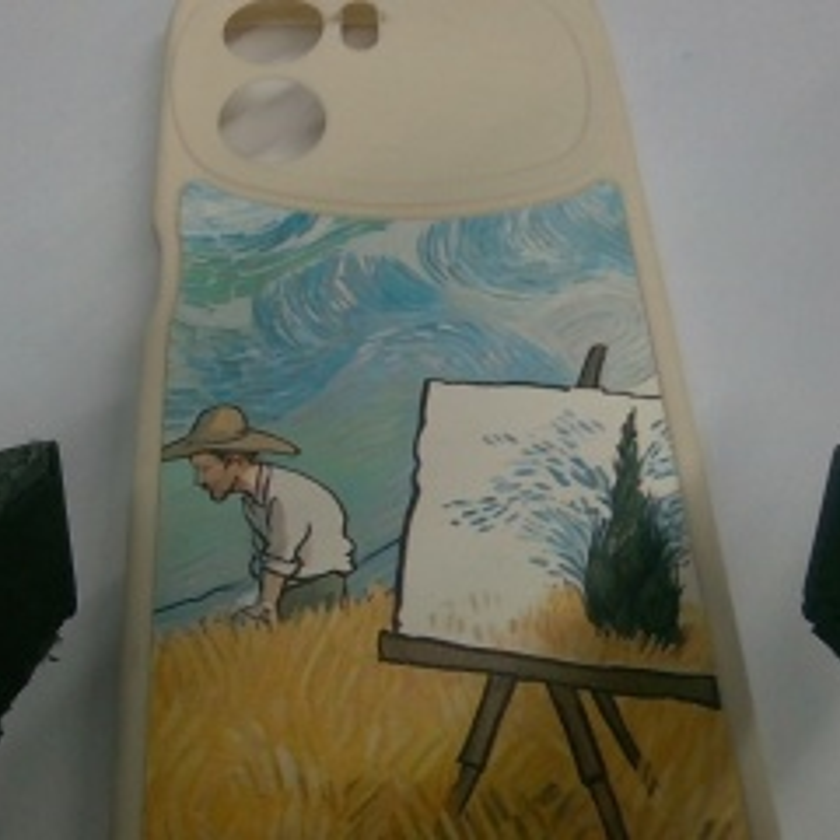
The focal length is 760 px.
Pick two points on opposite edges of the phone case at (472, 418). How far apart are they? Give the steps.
True size ≈ 7.9 cm
Endpoints: (141, 418), (687, 418)
Apparent size = 687 - 141 = 546 px
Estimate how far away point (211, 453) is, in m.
0.106
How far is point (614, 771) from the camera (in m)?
0.092
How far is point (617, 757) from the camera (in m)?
0.093
